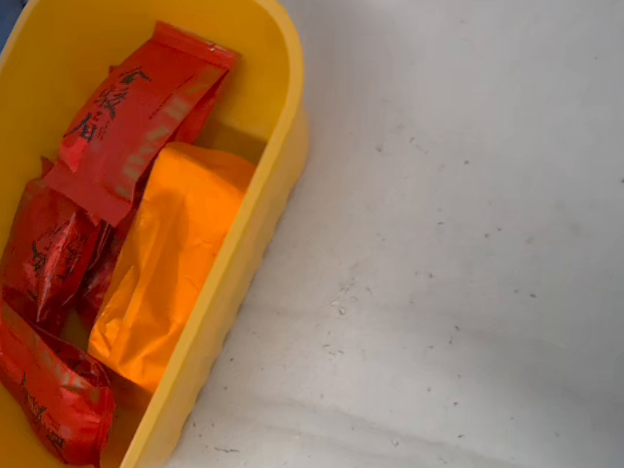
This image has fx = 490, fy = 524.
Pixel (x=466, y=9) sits 0.264 metres from the camera.
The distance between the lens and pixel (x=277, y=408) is 0.236 metres.
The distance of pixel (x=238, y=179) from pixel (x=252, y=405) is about 0.105 metres.
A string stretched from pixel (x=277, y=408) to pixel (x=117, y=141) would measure 0.145 metres.
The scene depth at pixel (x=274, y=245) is 0.260 metres.
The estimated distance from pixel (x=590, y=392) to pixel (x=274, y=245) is 0.155 metres.
